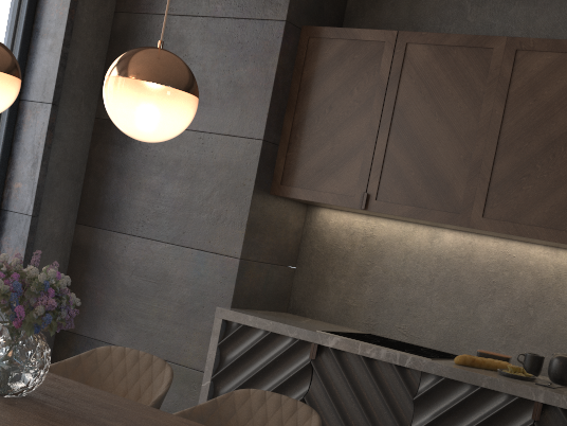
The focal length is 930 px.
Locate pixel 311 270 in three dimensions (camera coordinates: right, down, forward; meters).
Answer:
(0.15, 0.31, 5.04)

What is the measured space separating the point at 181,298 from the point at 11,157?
1.26 m

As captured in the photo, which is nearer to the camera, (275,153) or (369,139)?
(369,139)

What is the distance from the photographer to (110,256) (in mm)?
5222

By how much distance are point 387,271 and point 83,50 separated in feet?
6.78

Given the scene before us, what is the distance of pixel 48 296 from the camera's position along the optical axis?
2584mm

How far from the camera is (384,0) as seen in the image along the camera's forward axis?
5.00m

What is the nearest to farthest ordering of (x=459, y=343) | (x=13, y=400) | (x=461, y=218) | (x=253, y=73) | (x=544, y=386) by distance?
(x=13, y=400)
(x=544, y=386)
(x=461, y=218)
(x=459, y=343)
(x=253, y=73)

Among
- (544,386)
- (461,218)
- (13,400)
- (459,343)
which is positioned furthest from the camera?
(459,343)

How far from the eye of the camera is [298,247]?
5098 millimetres

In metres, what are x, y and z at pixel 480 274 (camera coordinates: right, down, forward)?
(0.96, 0.30, 4.46)

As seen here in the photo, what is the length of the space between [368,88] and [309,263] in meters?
1.03

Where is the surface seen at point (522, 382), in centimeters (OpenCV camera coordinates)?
(99, 70, 376)

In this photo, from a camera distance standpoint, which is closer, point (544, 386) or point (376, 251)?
point (544, 386)

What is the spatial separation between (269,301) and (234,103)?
104cm

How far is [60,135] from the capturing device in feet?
17.2

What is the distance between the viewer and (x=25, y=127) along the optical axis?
524 centimetres

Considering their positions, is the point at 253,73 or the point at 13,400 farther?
the point at 253,73

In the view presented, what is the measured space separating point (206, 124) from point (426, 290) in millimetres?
1426

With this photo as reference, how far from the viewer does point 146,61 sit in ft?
7.79

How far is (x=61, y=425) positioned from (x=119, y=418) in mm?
230

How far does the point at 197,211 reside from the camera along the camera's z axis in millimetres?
4906

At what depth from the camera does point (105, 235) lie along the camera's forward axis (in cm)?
526
